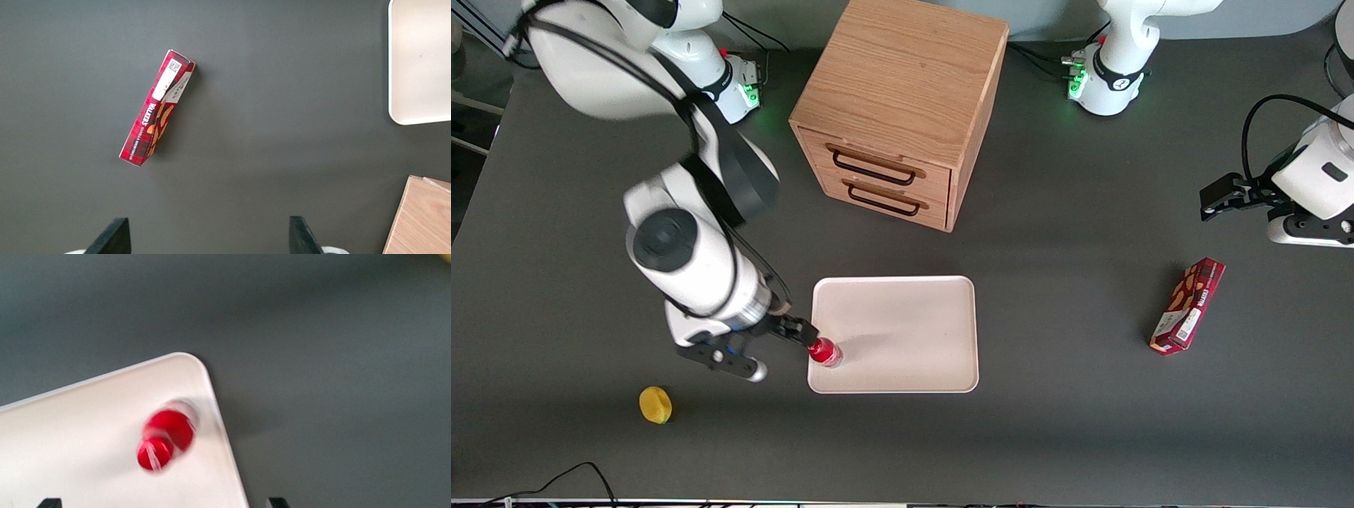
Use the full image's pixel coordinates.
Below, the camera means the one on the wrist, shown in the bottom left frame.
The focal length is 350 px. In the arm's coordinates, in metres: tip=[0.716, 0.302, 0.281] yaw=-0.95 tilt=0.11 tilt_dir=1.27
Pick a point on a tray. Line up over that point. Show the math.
Tray: at (45, 456)
Spot straight below the gripper: (189, 426)
Gap right in the image ≈ -0.193 m
Gap up in the image ≈ -0.048 m
Image right, in the arm's axes = (cos(yaw), sin(yaw)) = (cos(-0.95), sin(-0.95)) = (0.582, -0.813)
Image up, in the arm's axes = (-sin(yaw), cos(yaw)) = (0.813, 0.582)
Move = gap right × image right + gap up × image up = -0.193 × (0.582, -0.813) + (-0.048) × (0.813, 0.582) = (-0.151, 0.129) m
New position = tip + move = (0.716, 0.302) + (-0.151, 0.129) = (0.565, 0.431) m
Distance to move = √((-0.151)² + 0.129²) = 0.199 m
Lined up before the move (within 0.02 m)? 0.199 ≥ 0.02, so no
